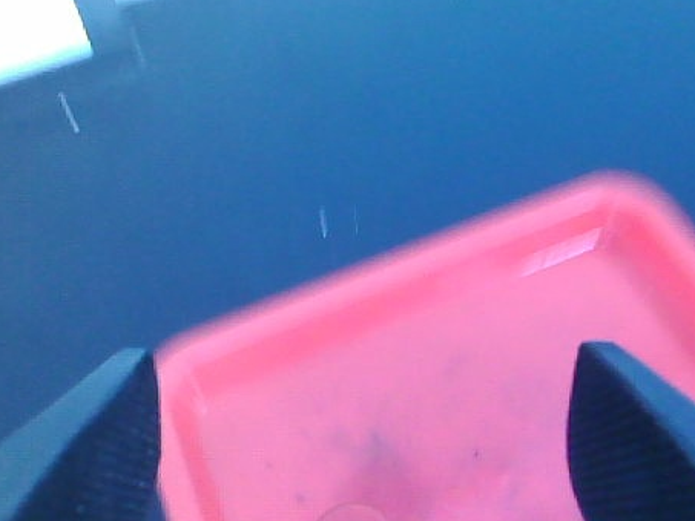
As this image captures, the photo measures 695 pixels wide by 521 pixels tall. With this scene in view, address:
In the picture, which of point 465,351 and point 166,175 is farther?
point 166,175

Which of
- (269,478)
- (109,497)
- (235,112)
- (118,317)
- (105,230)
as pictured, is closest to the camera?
(109,497)

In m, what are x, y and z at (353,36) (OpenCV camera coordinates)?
(0.006, -0.191, 0.634)

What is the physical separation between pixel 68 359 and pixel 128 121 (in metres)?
0.202

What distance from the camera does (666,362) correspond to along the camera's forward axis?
1.464 ft

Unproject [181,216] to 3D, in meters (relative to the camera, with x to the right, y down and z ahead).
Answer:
(-0.115, -0.031, 0.530)

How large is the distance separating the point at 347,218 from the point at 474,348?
0.130 meters

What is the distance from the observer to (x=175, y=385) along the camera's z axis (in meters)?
0.425

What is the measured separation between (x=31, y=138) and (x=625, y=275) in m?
0.440

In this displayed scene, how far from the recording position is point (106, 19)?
60.2cm

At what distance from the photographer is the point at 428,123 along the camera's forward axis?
57.0 centimetres

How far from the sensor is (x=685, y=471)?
0.283ft

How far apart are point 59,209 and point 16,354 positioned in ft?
0.369

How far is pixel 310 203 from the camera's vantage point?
0.530 m

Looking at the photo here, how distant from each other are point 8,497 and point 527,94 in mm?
556

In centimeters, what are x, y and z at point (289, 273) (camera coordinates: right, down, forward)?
(-3.8, 0.8, 49.8)

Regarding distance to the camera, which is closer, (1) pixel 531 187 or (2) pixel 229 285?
(2) pixel 229 285

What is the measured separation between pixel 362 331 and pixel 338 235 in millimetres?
79

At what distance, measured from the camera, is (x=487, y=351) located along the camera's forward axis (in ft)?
1.490

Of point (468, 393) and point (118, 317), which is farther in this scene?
point (118, 317)

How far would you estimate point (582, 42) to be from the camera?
614mm

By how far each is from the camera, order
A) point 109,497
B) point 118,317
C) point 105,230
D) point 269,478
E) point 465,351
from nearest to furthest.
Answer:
point 109,497 → point 269,478 → point 465,351 → point 118,317 → point 105,230

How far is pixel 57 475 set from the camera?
85mm
